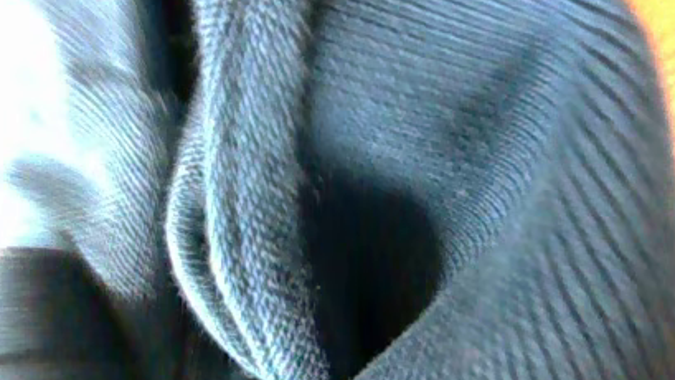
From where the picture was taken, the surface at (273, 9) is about 0.088 metres away.
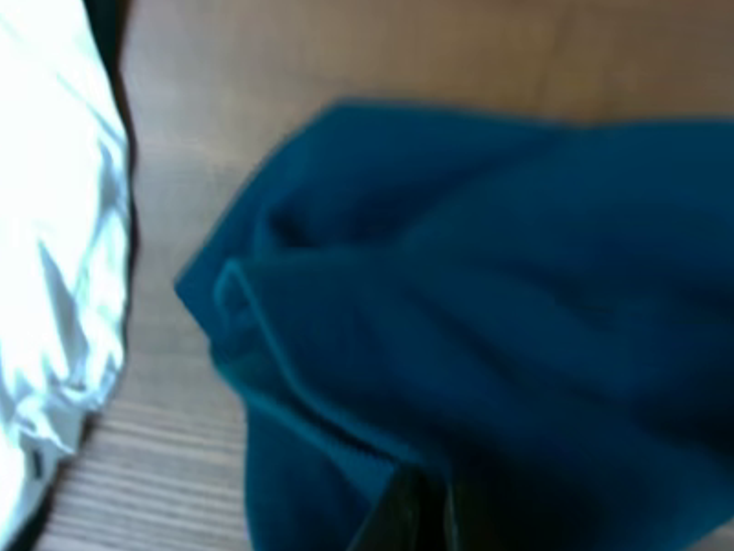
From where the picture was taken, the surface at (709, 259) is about 0.276 metres away.
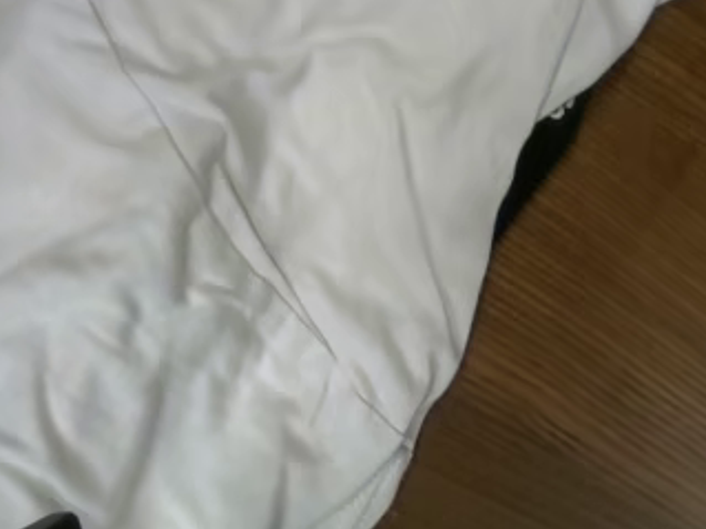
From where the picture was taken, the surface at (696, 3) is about 0.208 metres away.
